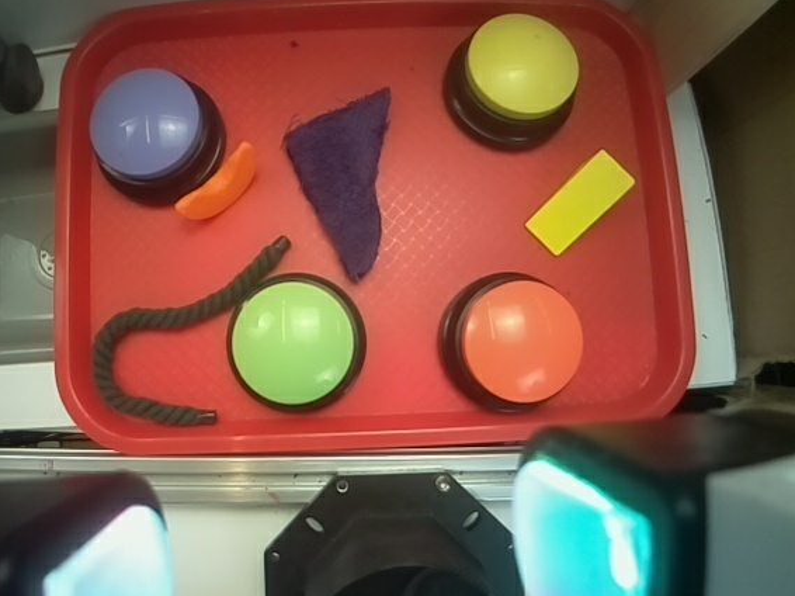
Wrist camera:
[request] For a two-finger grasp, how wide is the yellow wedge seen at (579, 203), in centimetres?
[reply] Maybe 3.3 cm.
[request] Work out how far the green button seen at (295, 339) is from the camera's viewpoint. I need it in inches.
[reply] Somewhere near 10.1 in.
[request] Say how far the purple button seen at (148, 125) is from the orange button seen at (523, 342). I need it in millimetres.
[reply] That's roughly 253 mm.
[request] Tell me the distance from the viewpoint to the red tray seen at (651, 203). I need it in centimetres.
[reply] It's 30.4 cm away.
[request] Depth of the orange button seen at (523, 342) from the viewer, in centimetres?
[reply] Around 26.4 cm.
